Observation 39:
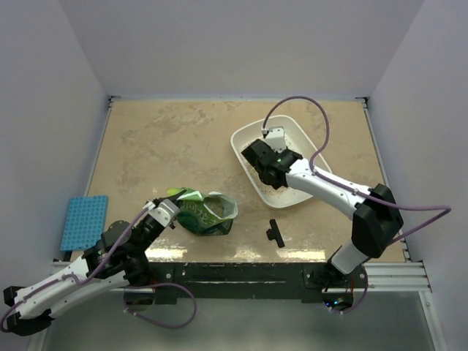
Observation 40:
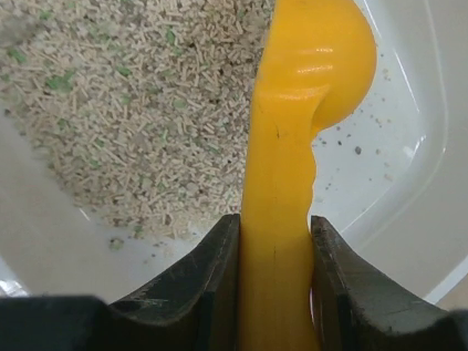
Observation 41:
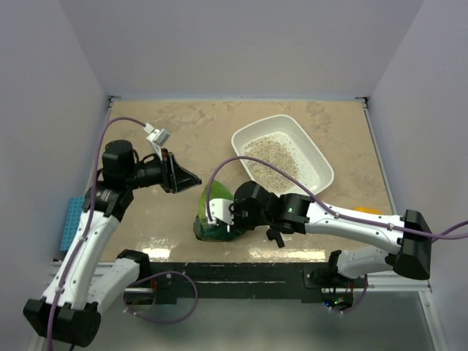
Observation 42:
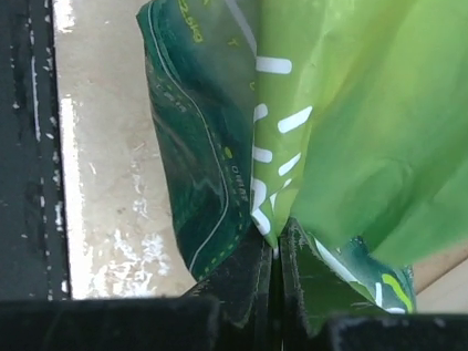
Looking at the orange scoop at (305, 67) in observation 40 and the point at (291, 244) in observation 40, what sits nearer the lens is the point at (291, 244) in observation 40.
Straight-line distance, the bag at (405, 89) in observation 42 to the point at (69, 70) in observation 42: 20.1 centimeters.
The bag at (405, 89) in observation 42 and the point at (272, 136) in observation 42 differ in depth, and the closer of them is the point at (272, 136) in observation 42.
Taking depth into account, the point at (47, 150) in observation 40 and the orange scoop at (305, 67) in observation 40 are 16.1 centimeters apart.
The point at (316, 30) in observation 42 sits 9.6 centimeters from the camera.
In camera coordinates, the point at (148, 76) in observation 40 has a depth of 25.0 centimeters.
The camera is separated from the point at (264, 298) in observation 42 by 8.5 centimeters.
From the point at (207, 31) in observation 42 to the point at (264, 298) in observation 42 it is 7.2 centimeters.
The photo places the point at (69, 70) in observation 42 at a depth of 26.8 centimeters.
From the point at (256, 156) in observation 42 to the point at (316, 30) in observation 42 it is 3.4 centimeters.
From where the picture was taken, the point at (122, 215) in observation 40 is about 26.0 centimeters away.
